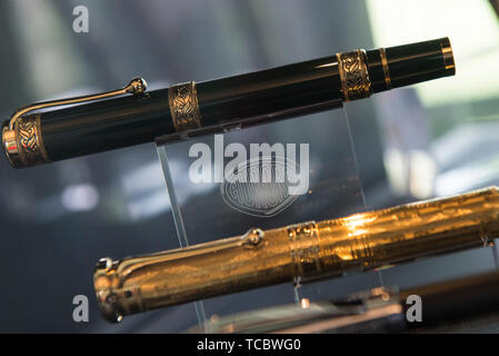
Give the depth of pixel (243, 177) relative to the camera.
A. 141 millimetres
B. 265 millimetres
B
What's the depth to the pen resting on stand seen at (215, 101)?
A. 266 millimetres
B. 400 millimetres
A
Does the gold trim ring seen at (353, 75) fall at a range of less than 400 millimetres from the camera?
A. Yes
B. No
A
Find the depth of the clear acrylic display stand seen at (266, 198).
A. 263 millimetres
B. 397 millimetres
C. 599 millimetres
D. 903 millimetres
A
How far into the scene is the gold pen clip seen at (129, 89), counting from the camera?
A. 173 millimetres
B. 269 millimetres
B
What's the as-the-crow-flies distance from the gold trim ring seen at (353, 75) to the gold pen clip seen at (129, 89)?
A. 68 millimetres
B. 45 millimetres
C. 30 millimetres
A
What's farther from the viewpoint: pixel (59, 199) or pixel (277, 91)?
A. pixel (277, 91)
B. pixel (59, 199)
B
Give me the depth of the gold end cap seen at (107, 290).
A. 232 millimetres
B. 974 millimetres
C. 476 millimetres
A
